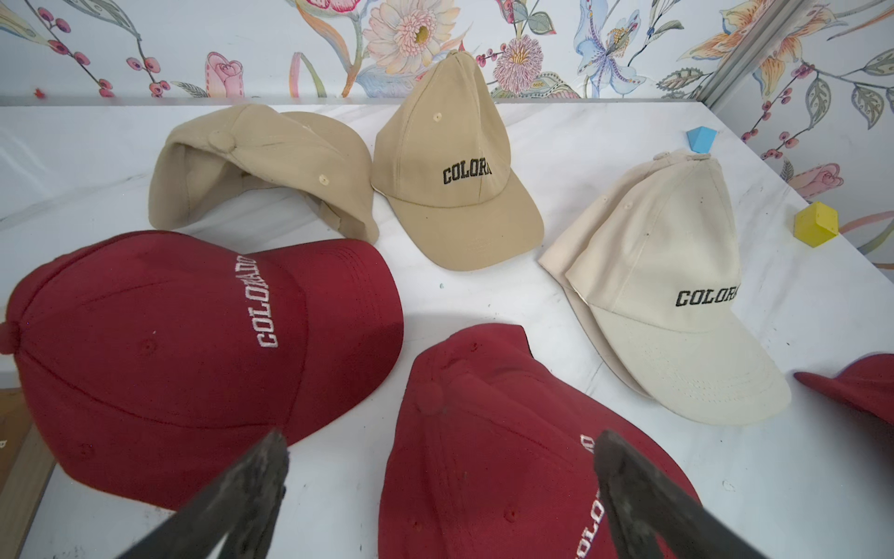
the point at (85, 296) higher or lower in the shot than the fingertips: higher
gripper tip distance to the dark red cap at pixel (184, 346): 6.8 inches
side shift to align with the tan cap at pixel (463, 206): right by 0.9 inches
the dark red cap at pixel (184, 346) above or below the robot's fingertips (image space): above
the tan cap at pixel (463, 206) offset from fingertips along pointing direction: 11.3 inches
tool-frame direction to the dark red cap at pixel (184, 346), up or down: down
